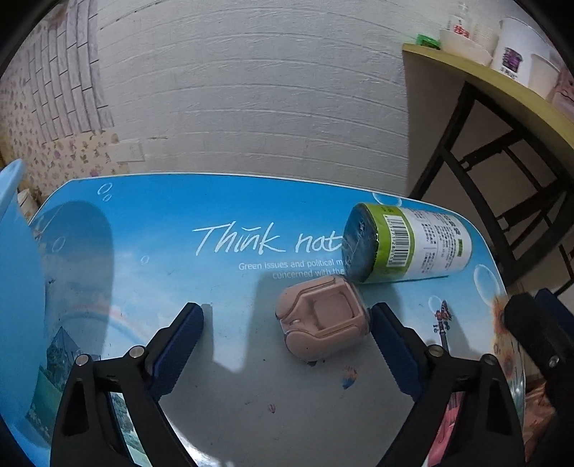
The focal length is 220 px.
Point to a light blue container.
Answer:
[14, 269]

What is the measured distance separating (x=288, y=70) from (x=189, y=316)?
1.921 feet

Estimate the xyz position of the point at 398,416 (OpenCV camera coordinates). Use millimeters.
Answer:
(66, 101, 86)

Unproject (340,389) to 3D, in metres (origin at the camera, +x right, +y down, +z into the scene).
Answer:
(0.029, 0.079, 0.099)

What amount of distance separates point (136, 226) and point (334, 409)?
191 mm

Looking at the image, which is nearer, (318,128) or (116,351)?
(116,351)

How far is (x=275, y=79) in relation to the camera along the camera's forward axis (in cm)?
45.8

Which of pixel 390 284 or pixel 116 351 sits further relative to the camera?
pixel 390 284

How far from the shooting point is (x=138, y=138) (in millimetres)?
588

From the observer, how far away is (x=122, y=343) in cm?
9.6

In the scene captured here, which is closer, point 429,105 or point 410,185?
point 429,105

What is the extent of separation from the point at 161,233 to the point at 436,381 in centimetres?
18.4

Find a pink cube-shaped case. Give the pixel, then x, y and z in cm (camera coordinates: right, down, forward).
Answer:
(323,320), at (1.7, 3.6, 9.8)

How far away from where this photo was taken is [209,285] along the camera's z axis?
130 mm

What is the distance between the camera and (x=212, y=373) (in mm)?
97

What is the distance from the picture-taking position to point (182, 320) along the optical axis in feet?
0.293

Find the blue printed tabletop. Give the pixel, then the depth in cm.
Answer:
[161,223], 15.6 cm

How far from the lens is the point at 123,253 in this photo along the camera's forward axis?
0.134 metres

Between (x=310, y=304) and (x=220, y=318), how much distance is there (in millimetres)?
54

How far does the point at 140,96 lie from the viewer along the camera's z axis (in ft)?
1.514
